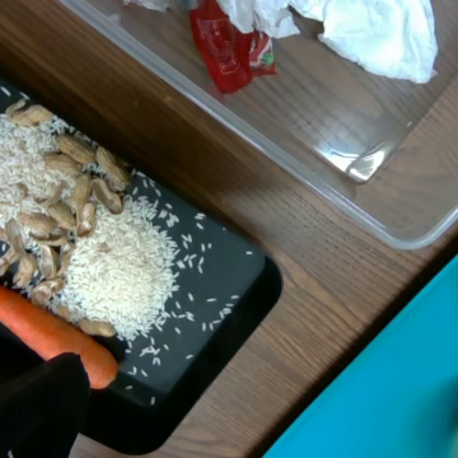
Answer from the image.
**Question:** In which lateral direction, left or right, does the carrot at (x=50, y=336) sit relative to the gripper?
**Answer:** left

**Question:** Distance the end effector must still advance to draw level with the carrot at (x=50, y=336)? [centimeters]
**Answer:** 15.4

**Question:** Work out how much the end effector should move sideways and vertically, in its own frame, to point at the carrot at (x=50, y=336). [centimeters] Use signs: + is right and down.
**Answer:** [-16.5, 12.2]

